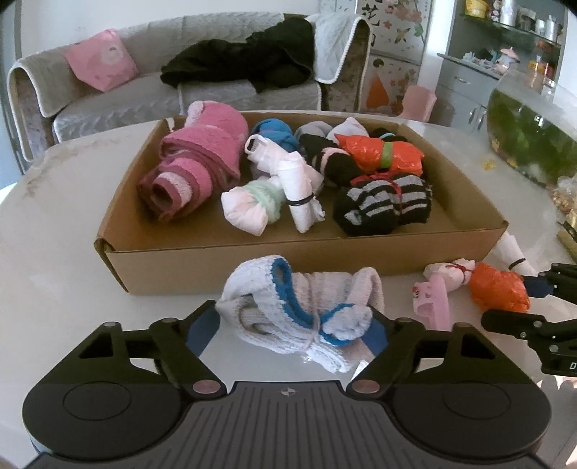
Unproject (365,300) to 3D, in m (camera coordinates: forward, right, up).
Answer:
(0.132, 0.039, -0.027)

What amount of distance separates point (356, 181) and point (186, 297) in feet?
0.520

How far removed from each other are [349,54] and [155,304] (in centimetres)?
117.6

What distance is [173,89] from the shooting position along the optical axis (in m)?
0.885

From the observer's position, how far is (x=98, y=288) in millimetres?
167

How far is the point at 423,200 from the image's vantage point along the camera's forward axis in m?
0.208

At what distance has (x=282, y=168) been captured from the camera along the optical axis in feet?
0.663

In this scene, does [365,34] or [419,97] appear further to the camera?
[419,97]

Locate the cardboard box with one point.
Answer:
(288, 255)

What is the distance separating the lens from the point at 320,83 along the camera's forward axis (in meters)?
0.981

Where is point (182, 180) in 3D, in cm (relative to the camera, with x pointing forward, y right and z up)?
(18.7, -7.9, 5.0)

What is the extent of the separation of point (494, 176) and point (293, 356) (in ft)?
1.599

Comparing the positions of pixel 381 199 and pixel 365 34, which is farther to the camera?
pixel 365 34

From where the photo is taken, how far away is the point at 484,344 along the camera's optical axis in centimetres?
6.6

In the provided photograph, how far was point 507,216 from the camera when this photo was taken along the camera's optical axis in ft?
0.942

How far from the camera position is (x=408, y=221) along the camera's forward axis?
8.37 inches

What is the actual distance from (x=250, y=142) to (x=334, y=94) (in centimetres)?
102.0

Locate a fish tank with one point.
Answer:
(530,137)
